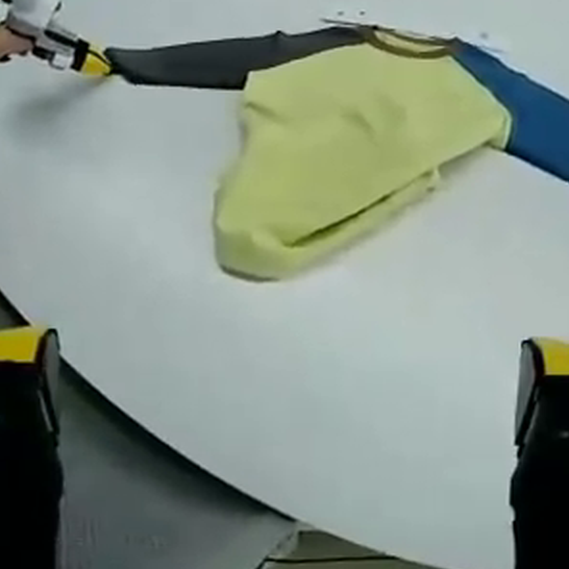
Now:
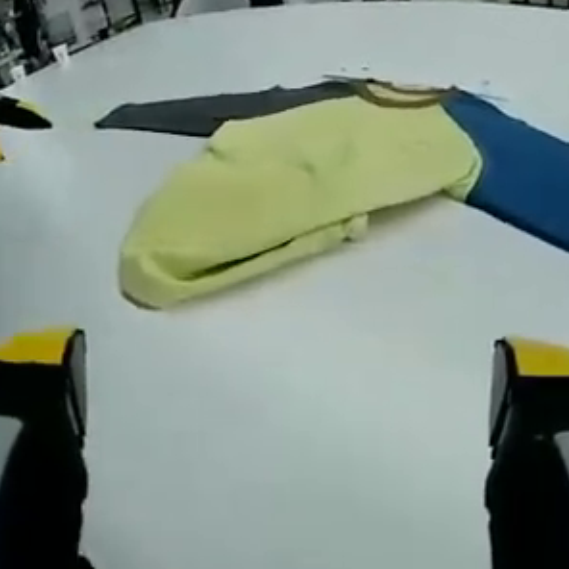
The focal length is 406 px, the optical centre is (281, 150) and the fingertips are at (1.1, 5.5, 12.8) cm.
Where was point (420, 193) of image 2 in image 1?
[471, 145]
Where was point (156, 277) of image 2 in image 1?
[270, 247]
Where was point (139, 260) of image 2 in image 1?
[248, 231]
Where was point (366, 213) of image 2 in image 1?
[438, 167]
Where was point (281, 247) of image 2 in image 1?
[379, 204]
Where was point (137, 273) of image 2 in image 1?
[246, 245]
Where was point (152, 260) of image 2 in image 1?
[263, 229]
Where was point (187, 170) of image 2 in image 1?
[255, 131]
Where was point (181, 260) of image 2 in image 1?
[293, 228]
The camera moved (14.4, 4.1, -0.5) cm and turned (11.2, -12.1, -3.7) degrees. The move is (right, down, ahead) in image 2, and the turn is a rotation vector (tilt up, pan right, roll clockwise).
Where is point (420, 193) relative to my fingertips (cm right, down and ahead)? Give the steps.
In image 1: (471, 145)
Lens distortion: too large to triangulate
Depth by eye ≈ 31.3 cm
Right of the camera ≈ 11.1 cm
Down from the camera ≈ 3.5 cm
From the fingertips = (right, down, depth) - fingertips = (11.1, 3.5, 31.3) - (1.1, 5.5, 12.8) = (10.0, -2.0, 18.5) cm
Between the fingers? no
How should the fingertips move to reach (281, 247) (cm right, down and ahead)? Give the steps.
In image 1: (379, 204)
Lens distortion: small
With the camera's turn undone = (379, 204) rotated by (-11.2, 12.1, 3.7) degrees = (477, 306)
Parallax in x = 477 - 281 = 196 px
Pixels from centre = 477 - 281 = 196 px
Depth = (focal length × move right - pixels from centre × move ahead) / parallax = (406 × 14.4 - 196 × (-0.5)) / 196 = (5846.4 - (-98)) / 196 = 5944.4 / 196 = 30.3 cm
Right of the camera = (x - centre x) × depth / focal length = (281 - 281) × 30.3 / 406 = 0.0 cm
Down from the camera = (y - centre y) × depth / focal length = (247 - 150) × 30.3 / 406 = 7.2 cm
From the fingertips = (right, down, depth) - fingertips = (0.0, 7.2, 30.3) - (1.1, 5.5, 12.8) = (-1.1, 1.7, 17.5) cm
Between the fingers? no
